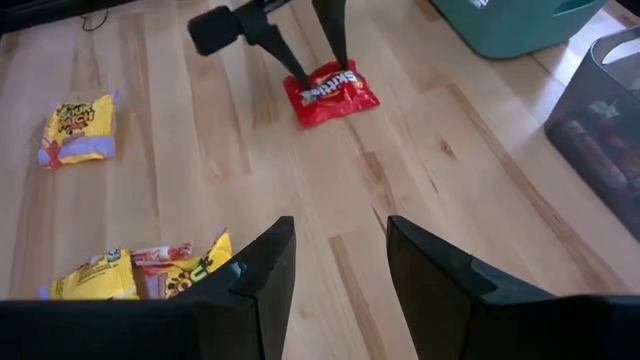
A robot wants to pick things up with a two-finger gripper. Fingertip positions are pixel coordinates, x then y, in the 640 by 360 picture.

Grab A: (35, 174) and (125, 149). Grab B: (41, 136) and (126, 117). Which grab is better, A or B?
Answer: B

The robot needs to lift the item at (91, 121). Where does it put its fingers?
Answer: [[40, 137], [126, 120]]

